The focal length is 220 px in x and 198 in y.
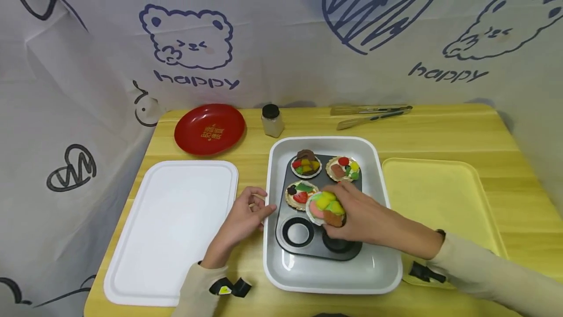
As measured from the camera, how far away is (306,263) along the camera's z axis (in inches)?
17.75

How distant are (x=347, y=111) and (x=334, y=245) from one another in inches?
15.58

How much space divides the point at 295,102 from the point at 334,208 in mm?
425

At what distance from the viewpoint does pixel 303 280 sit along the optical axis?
0.433m

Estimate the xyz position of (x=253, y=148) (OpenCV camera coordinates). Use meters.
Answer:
(-0.086, -0.032, 0.638)

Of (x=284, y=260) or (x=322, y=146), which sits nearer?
(x=284, y=260)

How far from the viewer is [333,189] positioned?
0.376m

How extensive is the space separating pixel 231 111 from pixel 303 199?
36.3cm

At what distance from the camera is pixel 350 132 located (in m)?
0.614

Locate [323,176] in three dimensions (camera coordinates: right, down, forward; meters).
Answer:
(0.096, 0.048, 0.522)

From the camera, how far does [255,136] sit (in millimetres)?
650

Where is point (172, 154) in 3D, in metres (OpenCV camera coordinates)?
(-0.309, -0.014, 0.617)

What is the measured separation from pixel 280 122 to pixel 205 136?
226mm

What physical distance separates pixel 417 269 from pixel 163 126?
73.5 cm

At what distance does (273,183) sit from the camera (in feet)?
1.793

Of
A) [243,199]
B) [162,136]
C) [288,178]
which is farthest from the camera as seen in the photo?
[162,136]

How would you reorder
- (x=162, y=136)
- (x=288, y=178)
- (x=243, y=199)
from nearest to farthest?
1. (x=243, y=199)
2. (x=288, y=178)
3. (x=162, y=136)

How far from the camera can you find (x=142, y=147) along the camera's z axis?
25.58 inches

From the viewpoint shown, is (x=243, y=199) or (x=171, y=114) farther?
(x=171, y=114)

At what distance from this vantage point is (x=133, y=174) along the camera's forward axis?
2.074 ft

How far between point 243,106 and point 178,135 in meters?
0.211

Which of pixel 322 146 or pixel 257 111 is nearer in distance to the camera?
pixel 322 146

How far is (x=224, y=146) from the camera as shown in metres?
0.634
